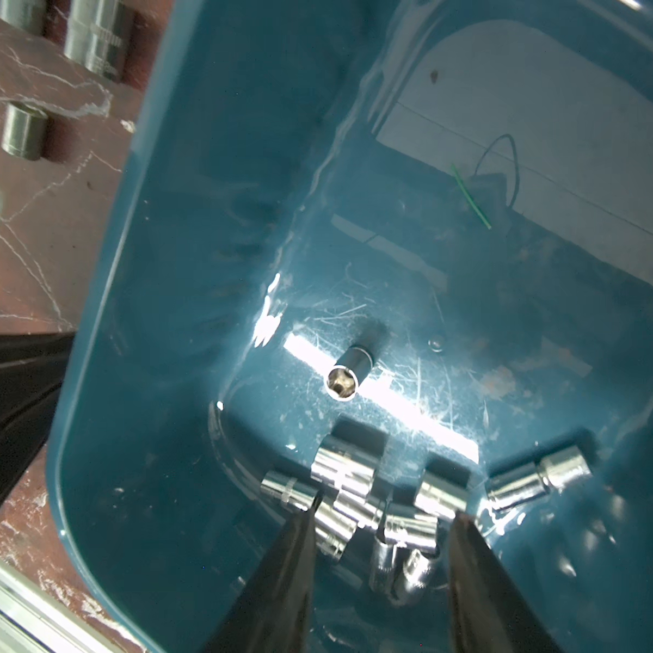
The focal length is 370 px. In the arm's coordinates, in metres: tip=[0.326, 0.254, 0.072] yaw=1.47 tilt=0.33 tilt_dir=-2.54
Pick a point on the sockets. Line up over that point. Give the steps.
Sockets: at (346, 468)
Where the gripper would land: (410, 423)
Error right in the image ≈ -0.023 m
Error up in the image ≈ -0.014 m
Image right, in the arm's axes = (cos(yaw), sin(yaw)) = (cos(1.47), sin(1.47)) = (0.101, 0.995)
Image up, in the arm's axes = (-sin(yaw), cos(yaw)) = (-0.995, 0.101)
Move = error right × image right + error up × image up = -0.023 × (0.101, 0.995) + (-0.014) × (-0.995, 0.101) = (0.012, -0.024) m
Target = tip + move = (0.326, 0.254) + (0.012, -0.024) = (0.338, 0.230) m
Distance to move = √(0.012² + (-0.024)²) = 0.027 m
Lined up before the move (within 0.02 m)? 0.027 ≥ 0.02, so no
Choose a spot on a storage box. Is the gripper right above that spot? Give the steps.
Storage box: at (180, 225)
Where the gripper would land: (410, 423)
Error right in the image ≈ -0.057 m
Error up in the image ≈ 0.073 m
Image right, in the arm's axes = (cos(yaw), sin(yaw)) = (cos(1.47), sin(1.47)) = (0.101, 0.995)
Image up, in the arm's axes = (-sin(yaw), cos(yaw)) = (-0.995, 0.101)
Move = error right × image right + error up × image up = -0.057 × (0.101, 0.995) + 0.073 × (-0.995, 0.101) = (-0.078, -0.049) m
Target = tip + move = (0.326, 0.254) + (-0.078, -0.049) = (0.248, 0.205) m
Distance to move = √((-0.078)² + (-0.049)²) = 0.092 m
Lined up (within 0.02 m)? 0.092 ≥ 0.02, so no
